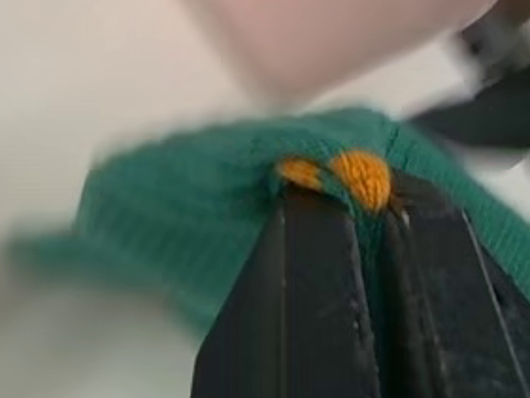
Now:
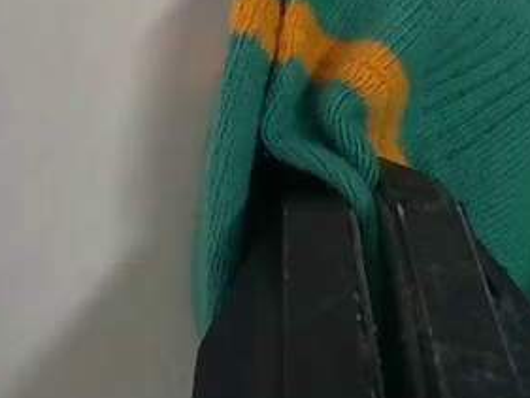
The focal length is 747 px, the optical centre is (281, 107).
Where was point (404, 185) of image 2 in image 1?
on the gripper
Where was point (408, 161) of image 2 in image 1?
moved
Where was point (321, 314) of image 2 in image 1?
on the gripper
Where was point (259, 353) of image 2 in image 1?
on the gripper
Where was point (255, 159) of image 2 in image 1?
moved
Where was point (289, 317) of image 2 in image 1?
on the gripper
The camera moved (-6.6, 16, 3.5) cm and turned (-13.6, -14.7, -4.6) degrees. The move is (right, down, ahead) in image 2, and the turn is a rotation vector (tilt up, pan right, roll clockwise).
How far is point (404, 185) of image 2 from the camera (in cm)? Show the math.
Match in image 1: it moves with the camera, so can't triangulate
Depth by eye ≈ 8.0 cm
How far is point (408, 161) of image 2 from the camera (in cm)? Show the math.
Match in image 1: it moved, so can't triangulate
Depth by eye ≈ 10.5 cm
